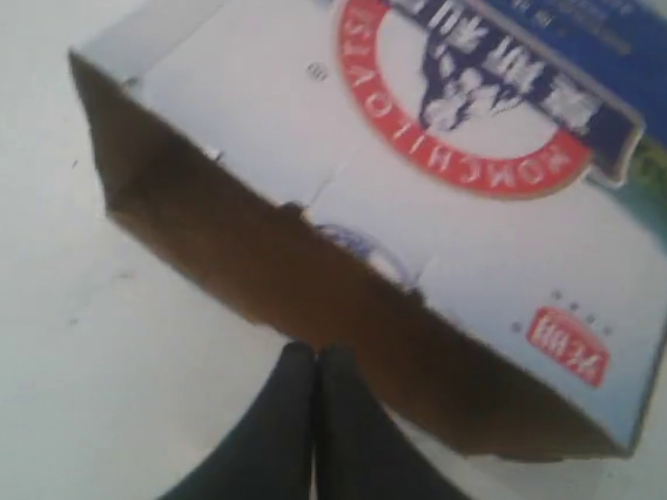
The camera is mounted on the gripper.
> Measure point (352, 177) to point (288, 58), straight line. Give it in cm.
5.4
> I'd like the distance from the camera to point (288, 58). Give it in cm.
21.6
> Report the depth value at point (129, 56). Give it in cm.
19.2
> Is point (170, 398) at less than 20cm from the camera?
no
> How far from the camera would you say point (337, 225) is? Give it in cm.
19.5
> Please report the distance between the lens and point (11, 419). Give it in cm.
26.0
